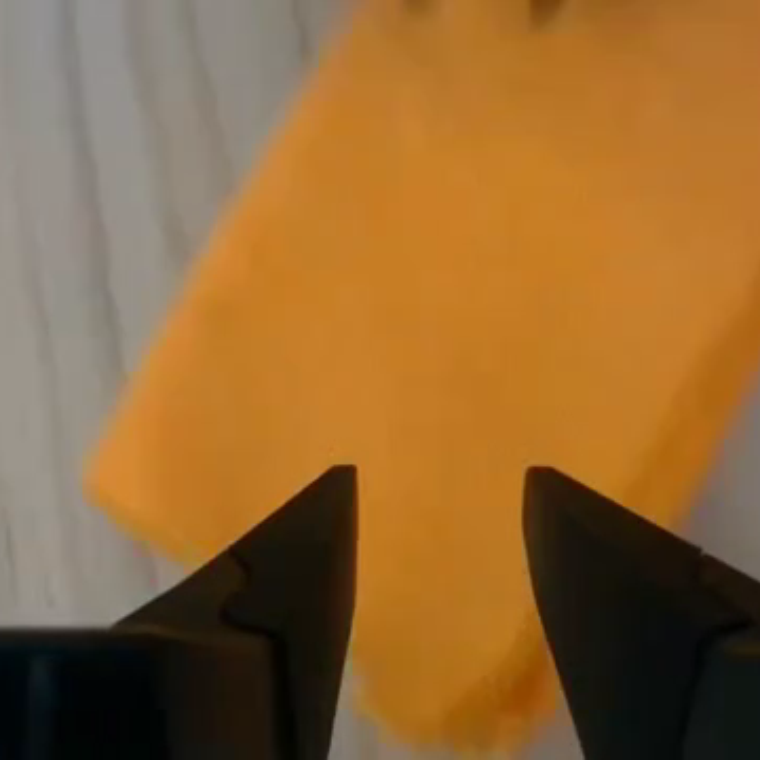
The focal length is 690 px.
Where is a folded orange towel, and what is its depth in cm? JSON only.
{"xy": [514, 275], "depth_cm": 18.0}
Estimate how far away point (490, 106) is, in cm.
19.0
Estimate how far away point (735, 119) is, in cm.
17.1
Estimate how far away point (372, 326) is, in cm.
18.8
